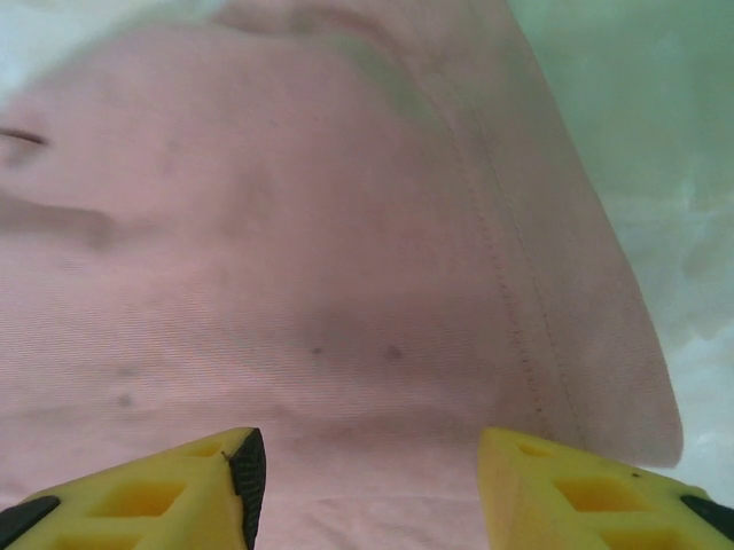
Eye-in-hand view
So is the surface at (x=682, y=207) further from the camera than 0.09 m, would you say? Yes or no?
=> Yes
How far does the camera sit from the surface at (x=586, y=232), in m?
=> 0.120 m
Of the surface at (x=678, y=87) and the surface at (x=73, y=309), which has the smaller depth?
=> The surface at (x=678, y=87)
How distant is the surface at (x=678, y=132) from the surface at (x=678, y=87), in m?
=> 0.010 m
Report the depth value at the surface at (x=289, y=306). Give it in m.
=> 0.131 m
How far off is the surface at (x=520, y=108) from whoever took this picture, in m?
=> 0.117 m
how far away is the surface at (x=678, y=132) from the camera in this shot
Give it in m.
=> 0.109 m
